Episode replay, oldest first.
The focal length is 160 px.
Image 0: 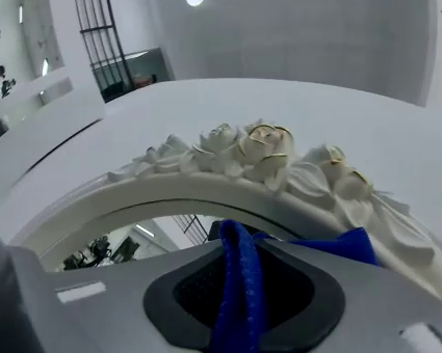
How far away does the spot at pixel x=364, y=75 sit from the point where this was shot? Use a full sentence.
The spot at pixel x=364, y=75 lies at roughly 1.94 m from the camera.
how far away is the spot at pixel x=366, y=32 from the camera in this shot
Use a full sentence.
The distance between the lens and the spot at pixel x=366, y=32 is 1.39 m.
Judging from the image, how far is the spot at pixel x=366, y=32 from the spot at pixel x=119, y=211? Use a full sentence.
The vector from the spot at pixel x=366, y=32 to the spot at pixel x=119, y=211 has a length of 3.96 m.
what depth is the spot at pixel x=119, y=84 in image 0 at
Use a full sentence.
Judging by eye, the spot at pixel x=119, y=84 in image 0 is 2.97 m from the camera.
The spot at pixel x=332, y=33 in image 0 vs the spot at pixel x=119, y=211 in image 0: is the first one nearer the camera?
nope
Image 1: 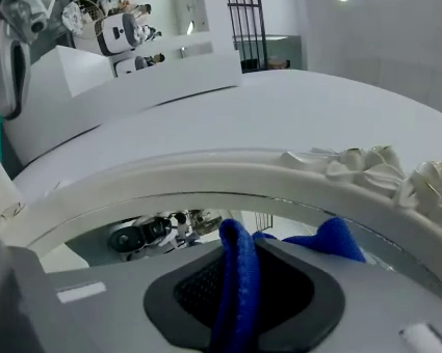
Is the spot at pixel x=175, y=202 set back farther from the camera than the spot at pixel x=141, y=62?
nope
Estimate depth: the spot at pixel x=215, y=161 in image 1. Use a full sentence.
The camera sees the spot at pixel x=215, y=161 in image 1 at a depth of 0.17 m.
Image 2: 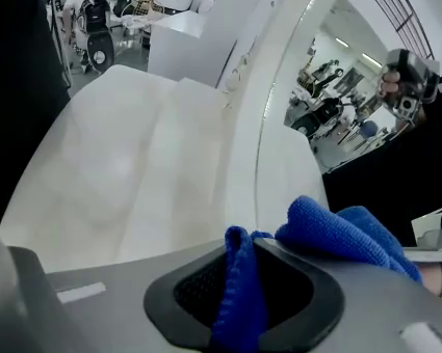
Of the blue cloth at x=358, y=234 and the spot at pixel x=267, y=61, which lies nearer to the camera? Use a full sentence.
For the blue cloth at x=358, y=234 versus the spot at pixel x=267, y=61, closer to the camera is the blue cloth at x=358, y=234.
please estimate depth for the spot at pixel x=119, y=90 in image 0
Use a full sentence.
The range from the camera to the spot at pixel x=119, y=90 in image 0 is 3.00 m.
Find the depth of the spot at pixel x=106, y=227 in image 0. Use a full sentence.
The estimated depth of the spot at pixel x=106, y=227 in image 0 from the camera is 0.19 m.
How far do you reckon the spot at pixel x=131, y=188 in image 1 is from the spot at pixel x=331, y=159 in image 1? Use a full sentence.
Taking depth into account, the spot at pixel x=131, y=188 in image 1 and the spot at pixel x=331, y=159 in image 1 are 0.23 m apart.
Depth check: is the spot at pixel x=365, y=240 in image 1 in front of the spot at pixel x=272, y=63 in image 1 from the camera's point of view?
yep
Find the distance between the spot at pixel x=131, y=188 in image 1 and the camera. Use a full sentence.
The spot at pixel x=131, y=188 in image 1 appears at a camera distance of 0.20 m.
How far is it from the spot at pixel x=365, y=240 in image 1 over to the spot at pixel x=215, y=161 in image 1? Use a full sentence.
Going straight from the spot at pixel x=365, y=240 in image 1 to the spot at pixel x=215, y=161 in image 1 covers 0.16 m.
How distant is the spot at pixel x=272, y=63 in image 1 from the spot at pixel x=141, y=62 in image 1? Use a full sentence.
The direct distance between the spot at pixel x=141, y=62 in image 1 and the spot at pixel x=272, y=63 in image 1 works out to 2.99 m.
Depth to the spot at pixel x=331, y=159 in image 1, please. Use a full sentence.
The spot at pixel x=331, y=159 in image 1 appears at a camera distance of 0.12 m.
